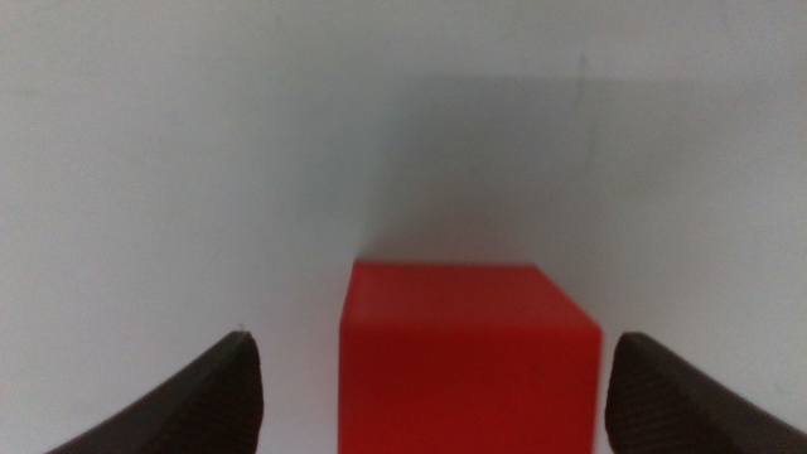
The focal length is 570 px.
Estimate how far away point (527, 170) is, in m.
0.146
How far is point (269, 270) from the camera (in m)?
0.148
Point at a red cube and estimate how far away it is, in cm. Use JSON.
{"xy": [467, 353], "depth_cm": 10.6}
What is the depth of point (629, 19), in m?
0.142
